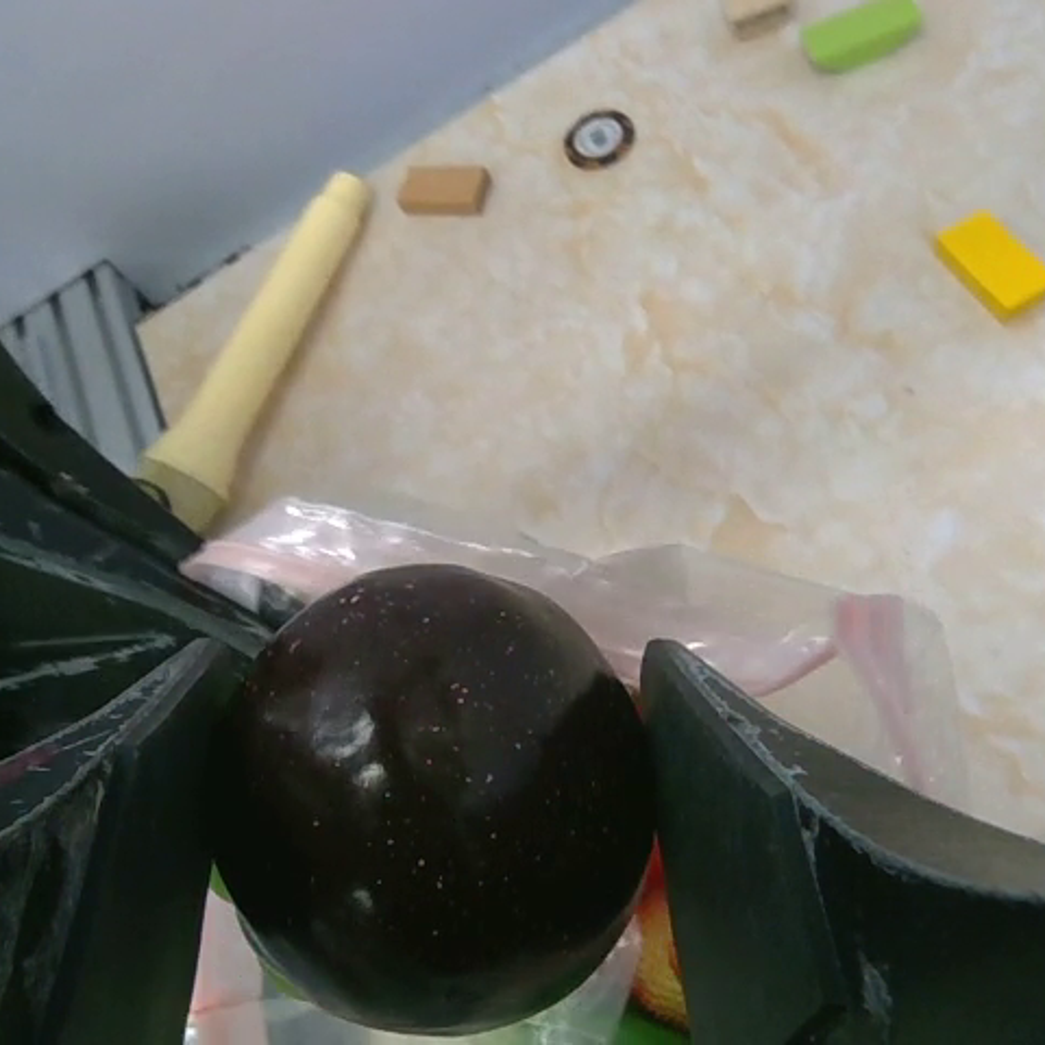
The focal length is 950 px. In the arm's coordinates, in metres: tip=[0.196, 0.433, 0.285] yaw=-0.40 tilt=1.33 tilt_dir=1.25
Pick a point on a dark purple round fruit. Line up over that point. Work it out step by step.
Dark purple round fruit: pixel (432, 821)
Going straight down, the gripper lands at: (443, 658)
Offset right in the picture ≈ 0.009 m
Offset up in the picture ≈ -0.030 m
Picture right, in the arm's axes = (cos(yaw), sin(yaw)) = (cos(-0.40), sin(-0.40)) = (0.921, -0.389)
Picture up, in the arm's axes = (-sin(yaw), cos(yaw)) = (0.389, 0.921)
Move = offset right × picture right + offset up × picture up = 0.009 × (0.921, -0.389) + (-0.030) × (0.389, 0.921) = (-0.003, -0.031) m
New position = tip + move = (0.196, 0.433) + (-0.003, -0.031) = (0.193, 0.402) m
Length of the move = √((-0.003)² + (-0.031)²) = 0.031 m
Lined up to begin with (within 0.02 m)? 0.031 ≥ 0.02, so no
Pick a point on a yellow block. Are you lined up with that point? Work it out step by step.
Yellow block: pixel (985, 255)
Going straight down, the gripper lands at: (443, 658)
Offset right in the picture ≈ 0.166 m
Offset up in the picture ≈ 0.241 m
Picture right, in the arm's axes = (cos(yaw), sin(yaw)) = (cos(-0.40), sin(-0.40)) = (0.921, -0.389)
Picture up, in the arm's axes = (-sin(yaw), cos(yaw)) = (0.389, 0.921)
Move = offset right × picture right + offset up × picture up = 0.166 × (0.921, -0.389) + 0.241 × (0.389, 0.921) = (0.247, 0.157) m
New position = tip + move = (0.196, 0.433) + (0.247, 0.157) = (0.443, 0.590) m
Length of the move = √(0.247² + 0.157²) = 0.293 m
Lined up (within 0.02 m)? 0.293 ≥ 0.02, so no
